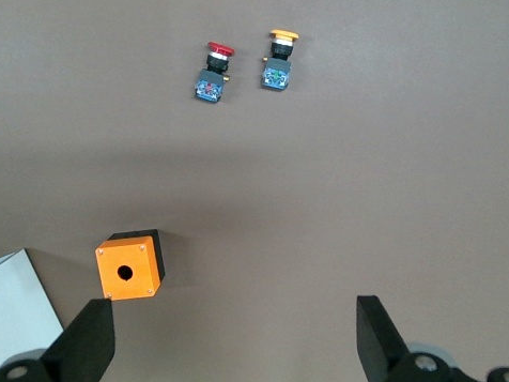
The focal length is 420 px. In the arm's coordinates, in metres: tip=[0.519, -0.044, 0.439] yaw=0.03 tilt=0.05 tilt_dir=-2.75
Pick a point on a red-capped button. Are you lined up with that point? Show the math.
Red-capped button: at (215, 47)
Spot straight below the gripper: (267, 153)
Error right in the image ≈ -0.068 m
Error up in the image ≈ 0.148 m
Image right, in the arm's axes = (cos(yaw), sin(yaw)) = (cos(0.03), sin(0.03)) = (1.000, 0.030)
Image up, in the arm's axes = (-sin(yaw), cos(yaw)) = (-0.030, 1.000)
Move = error right × image right + error up × image up = -0.068 × (1.000, 0.030) + 0.148 × (-0.030, 1.000) = (-0.072, 0.146) m
Target = tip + move = (0.519, -0.044) + (-0.072, 0.146) = (0.447, 0.102) m
Distance to move = √((-0.072)² + 0.146²) = 0.163 m
Lined up (within 0.02 m)? 0.163 ≥ 0.02, so no
